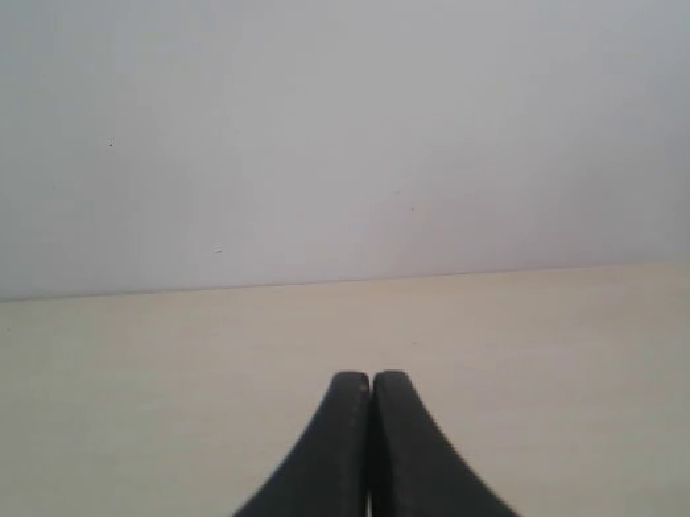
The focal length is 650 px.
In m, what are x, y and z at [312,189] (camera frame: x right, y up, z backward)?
(-0.034, 0.071, -0.667)

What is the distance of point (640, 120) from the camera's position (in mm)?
643

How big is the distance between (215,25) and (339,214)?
21.8cm

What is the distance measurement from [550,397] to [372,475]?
43.9 centimetres

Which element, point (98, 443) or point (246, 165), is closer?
point (98, 443)

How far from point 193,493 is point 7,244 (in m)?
0.39

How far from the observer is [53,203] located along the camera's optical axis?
0.67 meters

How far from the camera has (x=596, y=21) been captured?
60.0 centimetres

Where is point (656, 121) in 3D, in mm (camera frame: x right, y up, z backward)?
(312, 137, -643)

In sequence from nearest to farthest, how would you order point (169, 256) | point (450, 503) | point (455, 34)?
1. point (450, 503)
2. point (455, 34)
3. point (169, 256)

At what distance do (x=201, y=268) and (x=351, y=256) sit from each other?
16.1 centimetres

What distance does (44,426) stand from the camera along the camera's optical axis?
50.8cm

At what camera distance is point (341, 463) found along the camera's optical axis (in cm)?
8.5

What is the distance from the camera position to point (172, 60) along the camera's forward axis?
609 mm

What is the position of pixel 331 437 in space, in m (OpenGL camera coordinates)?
(-0.002, -0.025, -0.092)

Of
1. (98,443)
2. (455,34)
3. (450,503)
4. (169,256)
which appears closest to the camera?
(450,503)

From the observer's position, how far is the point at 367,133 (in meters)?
0.64

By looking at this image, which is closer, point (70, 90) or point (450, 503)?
point (450, 503)

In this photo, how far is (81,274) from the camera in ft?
2.31

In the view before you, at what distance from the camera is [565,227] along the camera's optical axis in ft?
2.27

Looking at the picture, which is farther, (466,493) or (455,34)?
(455,34)

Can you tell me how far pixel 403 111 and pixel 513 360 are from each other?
0.853 ft

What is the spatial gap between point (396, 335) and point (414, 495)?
0.53 metres
